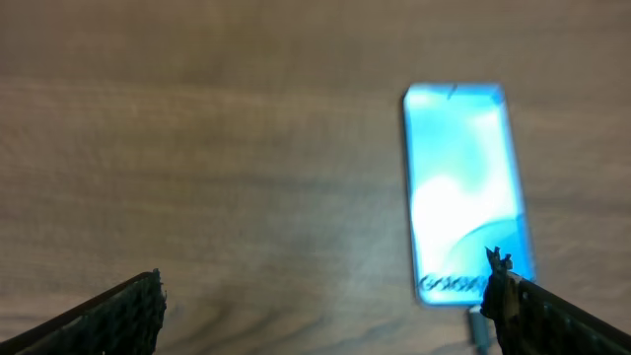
Measured along the approach axis, the fingertips are short of the phone by 11.8 cm.
Relative to the end effector, the phone falls on the right.
